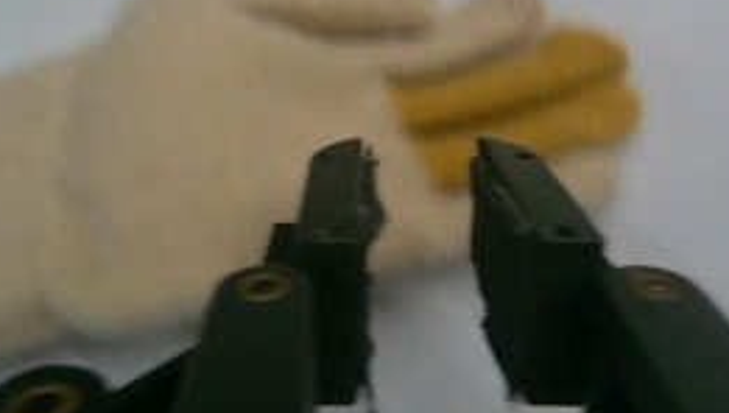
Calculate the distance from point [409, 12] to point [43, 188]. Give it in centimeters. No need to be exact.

11

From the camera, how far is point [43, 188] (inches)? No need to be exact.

6

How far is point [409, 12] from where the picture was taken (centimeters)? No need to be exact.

18

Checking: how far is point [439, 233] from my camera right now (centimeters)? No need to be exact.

14

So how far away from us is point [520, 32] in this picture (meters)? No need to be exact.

0.17

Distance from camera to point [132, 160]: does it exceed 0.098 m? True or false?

true

